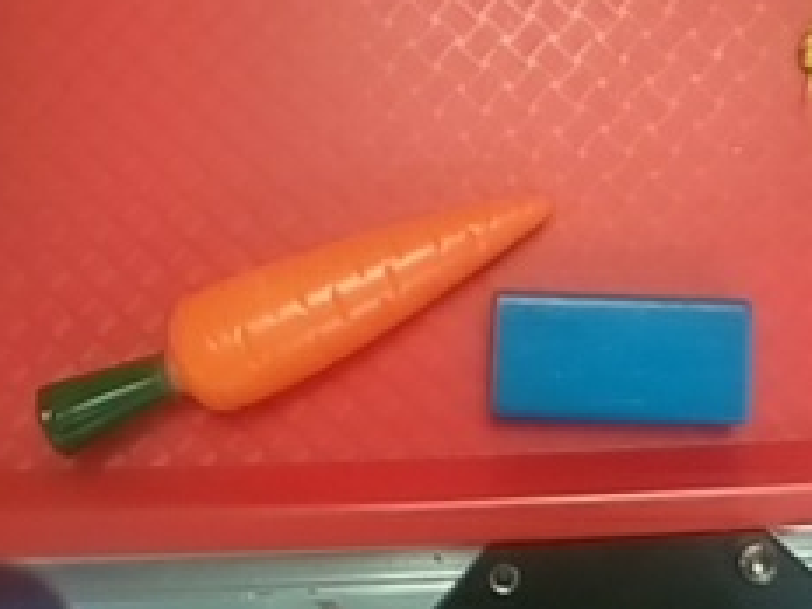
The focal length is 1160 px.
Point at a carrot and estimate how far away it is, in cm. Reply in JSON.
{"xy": [257, 334], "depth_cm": 26.2}
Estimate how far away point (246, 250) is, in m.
0.29
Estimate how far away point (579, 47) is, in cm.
29.2
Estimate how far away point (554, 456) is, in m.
0.28
